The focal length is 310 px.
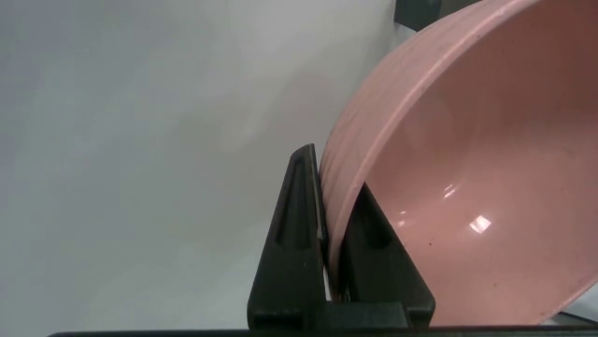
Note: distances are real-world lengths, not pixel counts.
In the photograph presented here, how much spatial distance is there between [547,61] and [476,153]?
0.153 feet

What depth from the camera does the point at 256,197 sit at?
0.19m

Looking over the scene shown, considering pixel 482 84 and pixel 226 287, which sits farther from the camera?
pixel 226 287

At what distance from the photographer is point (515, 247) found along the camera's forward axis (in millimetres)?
151

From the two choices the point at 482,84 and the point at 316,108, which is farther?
the point at 316,108

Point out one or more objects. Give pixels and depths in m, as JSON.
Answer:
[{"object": "bowl", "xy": [459, 168], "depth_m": 0.152}]

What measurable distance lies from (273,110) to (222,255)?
0.352 feet

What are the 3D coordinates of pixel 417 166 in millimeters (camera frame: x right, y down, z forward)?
(57, -3, 147)

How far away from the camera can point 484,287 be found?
14.8 cm

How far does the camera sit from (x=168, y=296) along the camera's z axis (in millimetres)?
198

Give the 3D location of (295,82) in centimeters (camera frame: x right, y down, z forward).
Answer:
(-0.1, -4.5, 15.4)

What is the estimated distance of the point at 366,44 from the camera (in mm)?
168

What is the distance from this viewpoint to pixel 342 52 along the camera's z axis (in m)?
0.16

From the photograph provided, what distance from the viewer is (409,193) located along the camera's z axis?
0.15m

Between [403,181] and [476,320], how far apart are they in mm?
72

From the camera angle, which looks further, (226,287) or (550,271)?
(226,287)

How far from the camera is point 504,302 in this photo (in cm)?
14.5

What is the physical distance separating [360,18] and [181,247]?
6.16 inches
